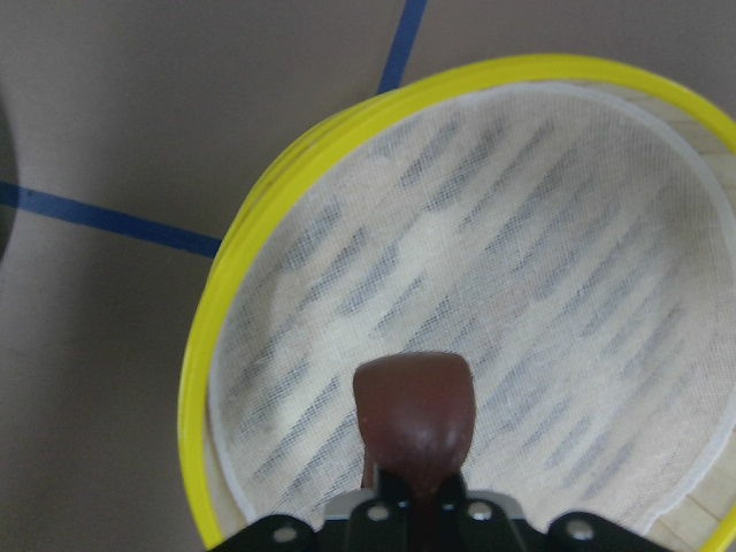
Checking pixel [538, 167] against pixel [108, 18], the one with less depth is pixel [538, 167].
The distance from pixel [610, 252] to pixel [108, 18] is 23.3 cm.
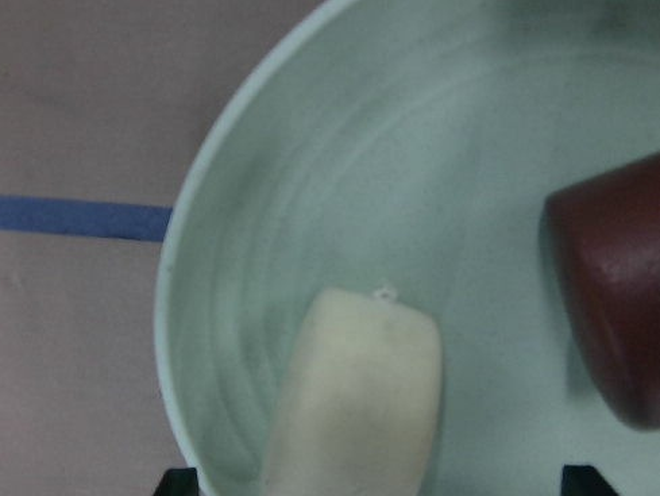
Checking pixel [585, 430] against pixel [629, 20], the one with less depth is pixel [629, 20].
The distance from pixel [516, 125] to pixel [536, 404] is 8.1 cm.
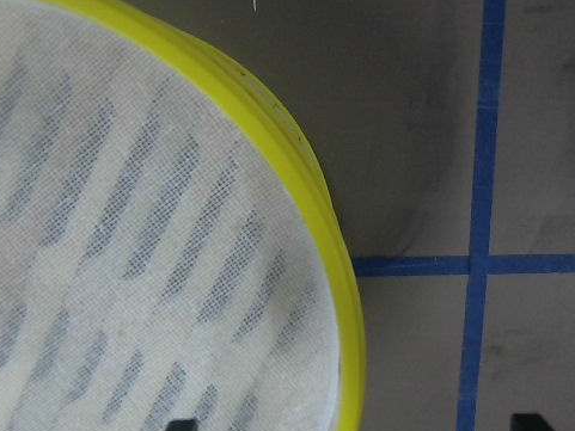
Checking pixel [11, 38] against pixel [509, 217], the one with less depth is pixel [11, 38].
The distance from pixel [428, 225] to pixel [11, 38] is 18.9 cm.
